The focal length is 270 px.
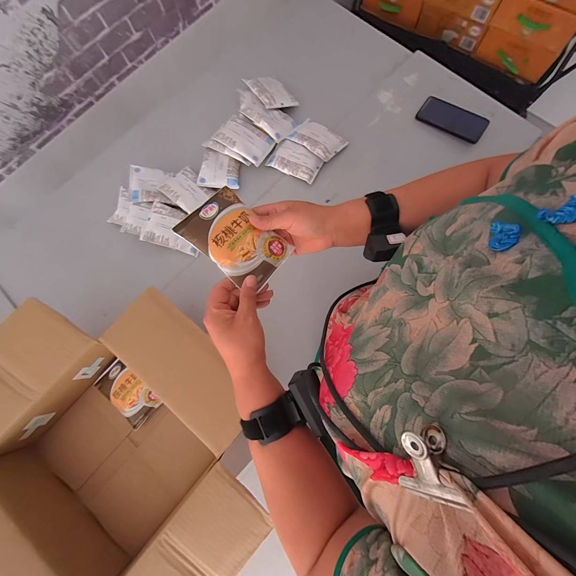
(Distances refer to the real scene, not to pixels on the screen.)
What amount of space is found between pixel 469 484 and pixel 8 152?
1.15 meters

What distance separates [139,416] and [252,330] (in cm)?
39.6

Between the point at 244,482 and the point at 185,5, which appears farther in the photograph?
the point at 185,5

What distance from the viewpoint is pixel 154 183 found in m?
0.62

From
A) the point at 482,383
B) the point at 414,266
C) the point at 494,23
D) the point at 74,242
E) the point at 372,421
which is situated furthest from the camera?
the point at 494,23

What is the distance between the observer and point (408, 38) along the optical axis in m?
1.13

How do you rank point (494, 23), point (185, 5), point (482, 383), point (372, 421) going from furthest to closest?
1. point (494, 23)
2. point (185, 5)
3. point (372, 421)
4. point (482, 383)

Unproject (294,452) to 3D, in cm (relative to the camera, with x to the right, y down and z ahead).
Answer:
(0.7, 17.6, 28.4)

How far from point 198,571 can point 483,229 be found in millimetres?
597

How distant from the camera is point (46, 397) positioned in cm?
46.6

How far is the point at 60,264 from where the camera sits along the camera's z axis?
0.62m

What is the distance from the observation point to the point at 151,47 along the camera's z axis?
0.84 metres

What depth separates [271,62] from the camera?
0.76m

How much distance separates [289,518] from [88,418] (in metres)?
0.50

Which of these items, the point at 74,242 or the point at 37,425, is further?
the point at 74,242

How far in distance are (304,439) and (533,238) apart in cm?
27.3

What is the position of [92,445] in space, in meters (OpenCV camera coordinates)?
(-0.399, 0.321, 0.540)

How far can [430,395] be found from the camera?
0.18 meters

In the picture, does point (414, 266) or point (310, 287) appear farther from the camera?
point (310, 287)

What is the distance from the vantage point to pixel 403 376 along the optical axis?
19.8 cm

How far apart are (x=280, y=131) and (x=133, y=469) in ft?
2.67

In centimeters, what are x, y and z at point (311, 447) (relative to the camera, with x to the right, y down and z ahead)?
(2.6, 17.5, 28.9)

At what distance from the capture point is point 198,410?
0.45 meters
